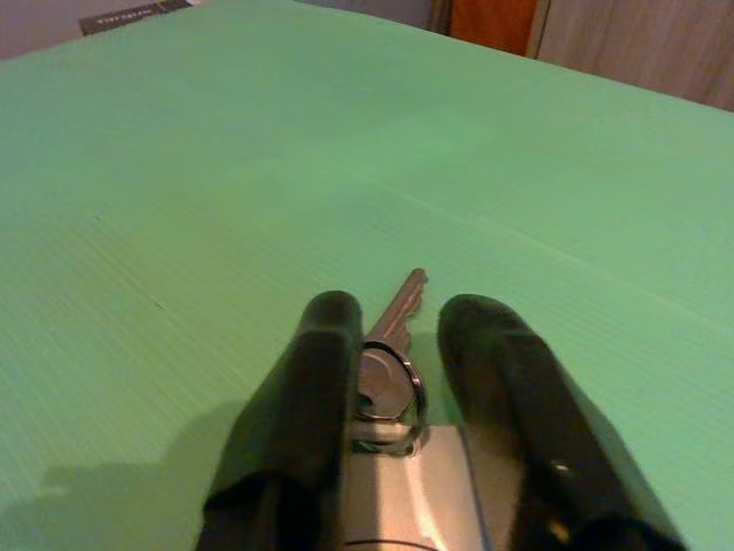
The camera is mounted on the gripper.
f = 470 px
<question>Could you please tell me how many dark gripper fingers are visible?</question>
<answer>There are two dark gripper fingers visible.</answer>
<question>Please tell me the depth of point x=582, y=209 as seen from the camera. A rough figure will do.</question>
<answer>188 mm</answer>
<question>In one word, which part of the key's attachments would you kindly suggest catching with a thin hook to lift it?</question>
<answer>Ring</answer>
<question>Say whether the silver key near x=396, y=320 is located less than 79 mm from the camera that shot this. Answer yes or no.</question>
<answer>No</answer>
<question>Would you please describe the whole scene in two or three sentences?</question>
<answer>A metal key on a ring, attached to a shiny silver-coloured piece, lies on a broad green surface between dark gripper fingers. In the background there is a dark object with light lettering at the upper left, and an orange-red panel and a wood-grain surface at the upper right.</answer>
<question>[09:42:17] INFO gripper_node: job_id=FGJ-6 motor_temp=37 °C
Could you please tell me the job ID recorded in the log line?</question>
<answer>The job ID is FGJ-6.</answer>
